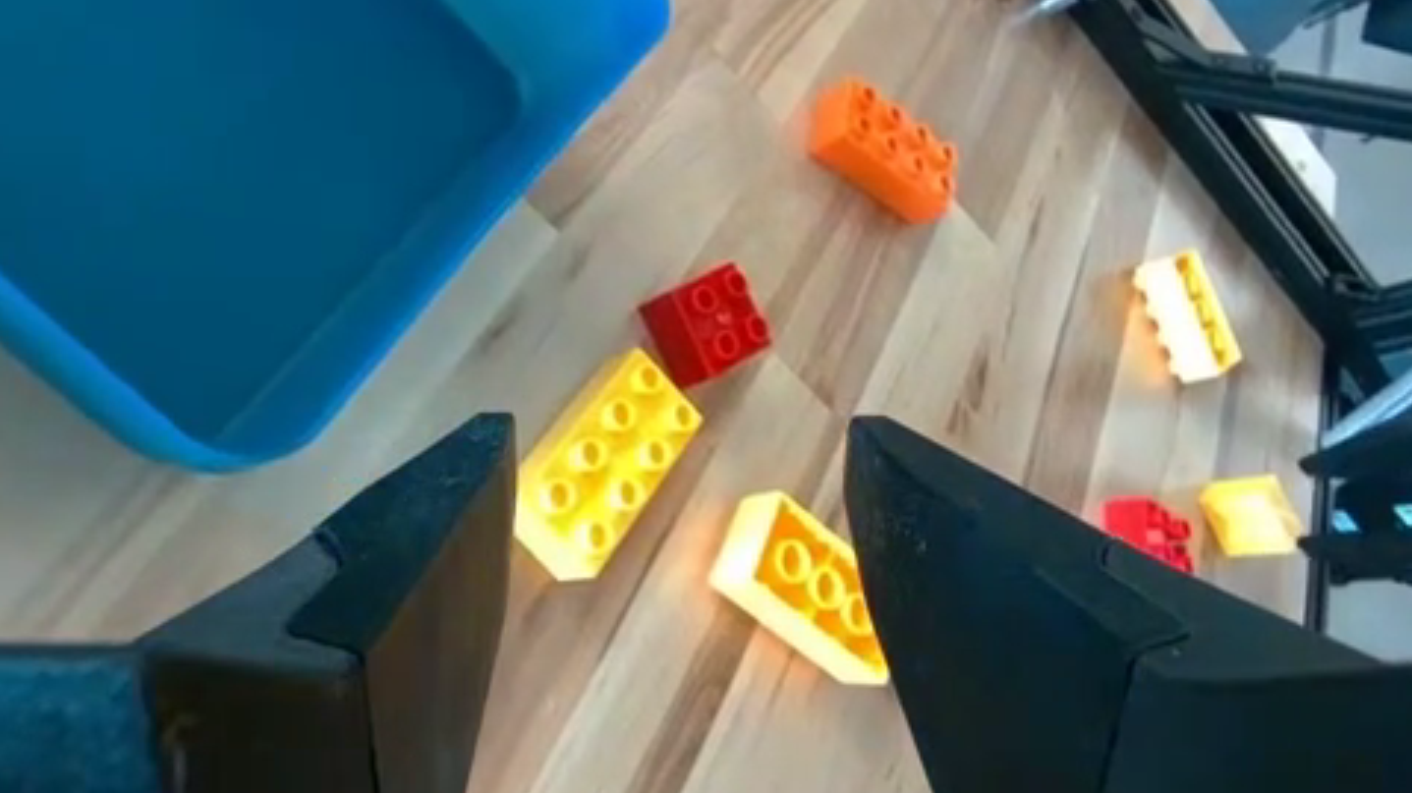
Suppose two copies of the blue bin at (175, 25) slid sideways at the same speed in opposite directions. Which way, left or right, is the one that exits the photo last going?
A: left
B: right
B: right
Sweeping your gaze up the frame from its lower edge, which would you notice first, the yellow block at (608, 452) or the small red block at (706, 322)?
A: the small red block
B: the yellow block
B: the yellow block
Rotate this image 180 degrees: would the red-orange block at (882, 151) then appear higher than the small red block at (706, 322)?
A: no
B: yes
A: no
